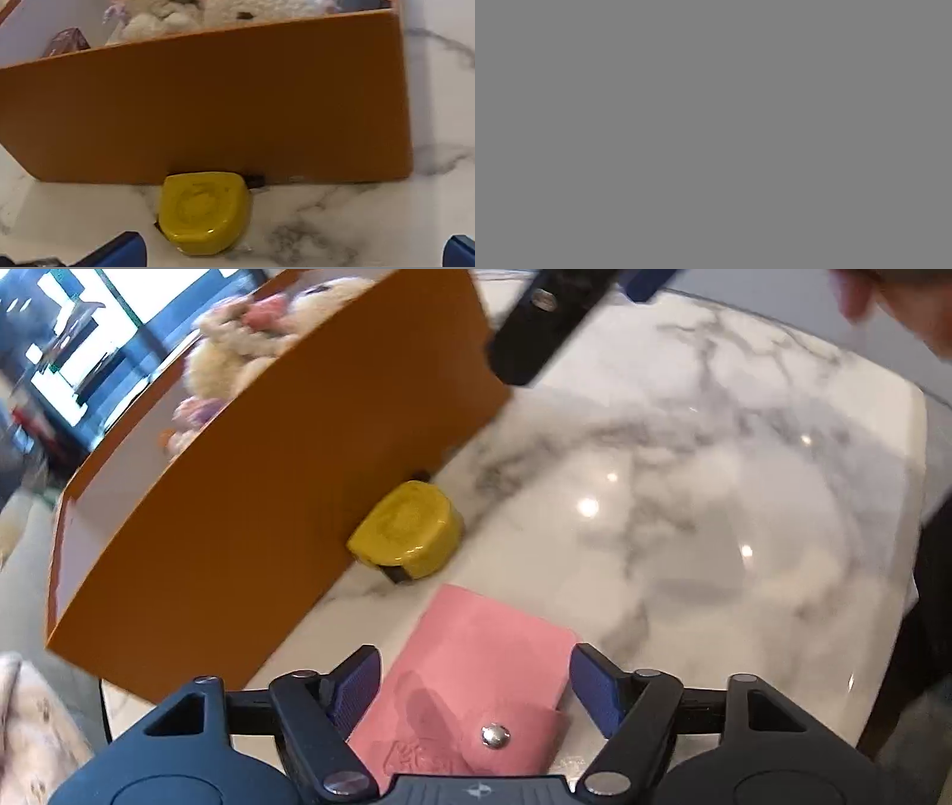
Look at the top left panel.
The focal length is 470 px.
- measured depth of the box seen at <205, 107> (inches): 9
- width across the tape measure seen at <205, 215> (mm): 56
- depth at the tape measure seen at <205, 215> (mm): 255
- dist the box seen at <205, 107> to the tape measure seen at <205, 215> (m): 0.06
